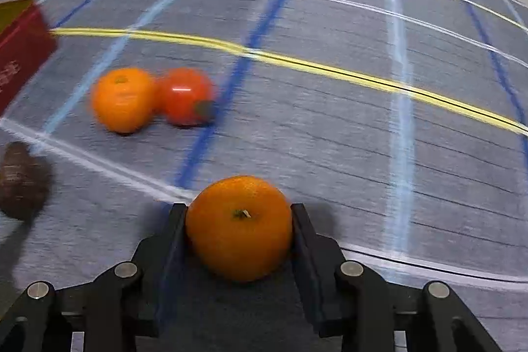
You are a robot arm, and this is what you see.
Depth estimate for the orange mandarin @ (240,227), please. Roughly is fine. Somewhere near 0.09 m.
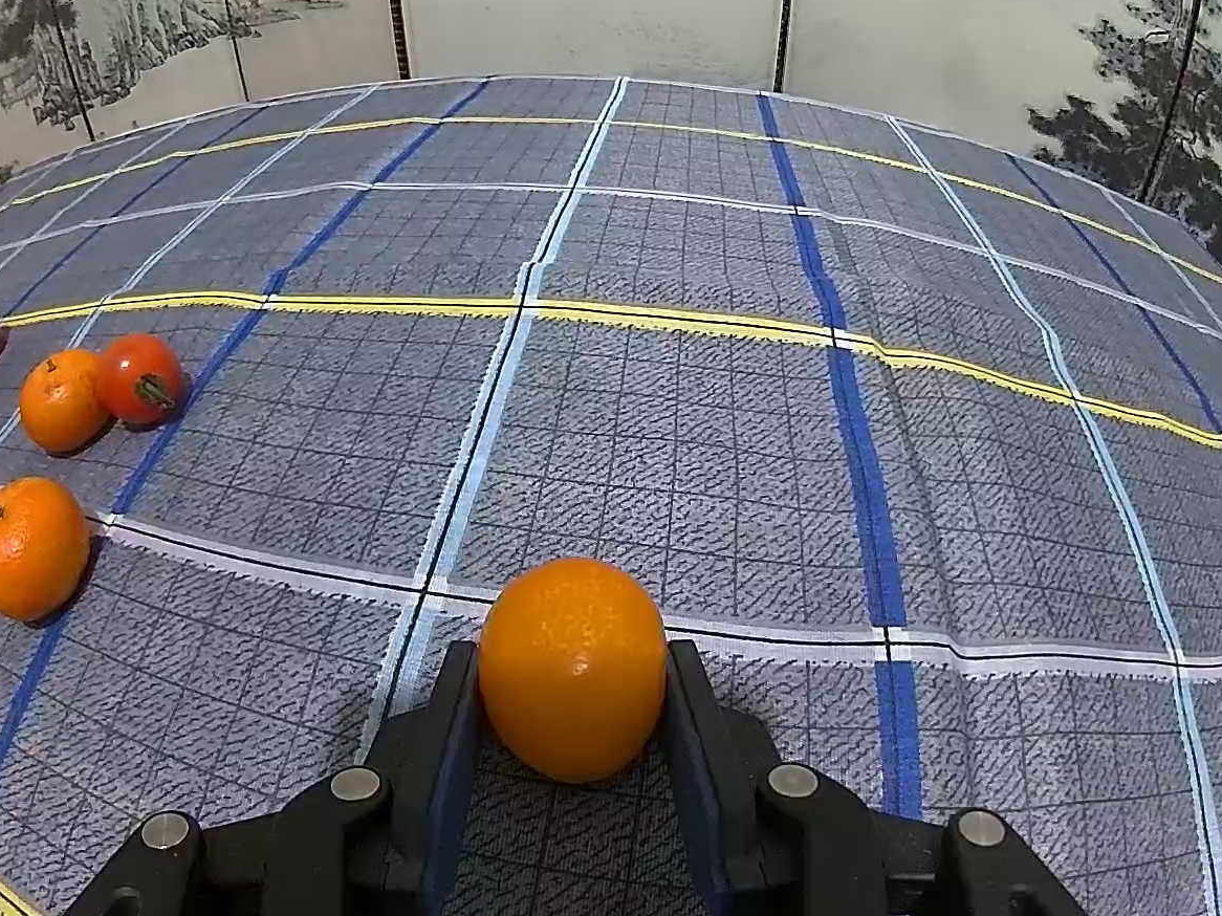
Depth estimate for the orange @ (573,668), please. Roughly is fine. Somewhere near 0.10 m.
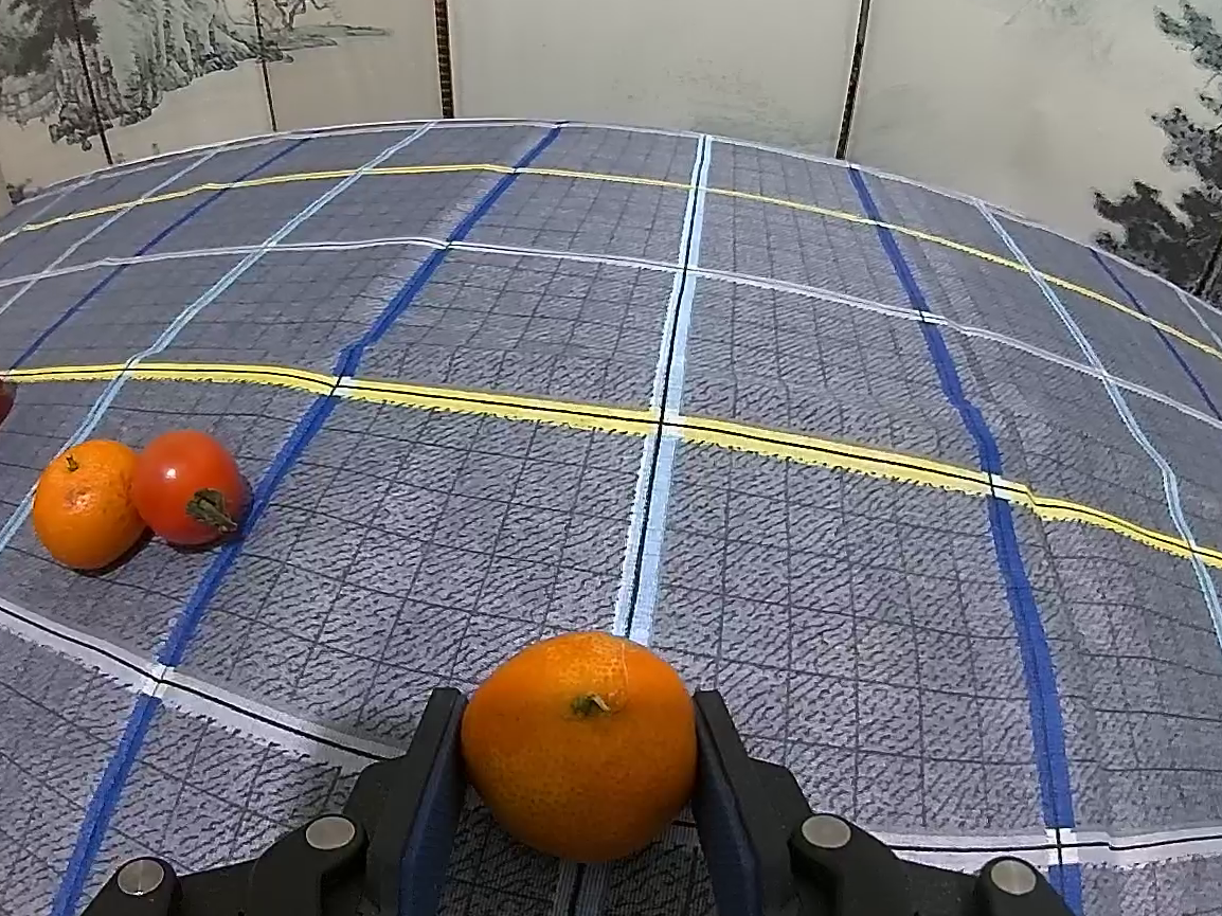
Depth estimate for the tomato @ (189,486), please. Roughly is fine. Somewhere near 0.14 m.
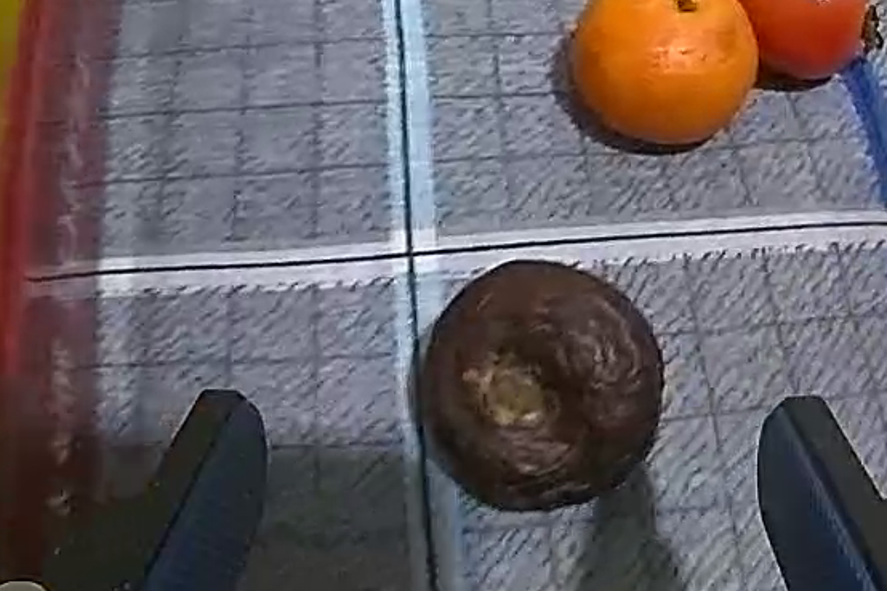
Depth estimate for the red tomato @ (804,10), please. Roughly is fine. Somewhere near 0.20 m.
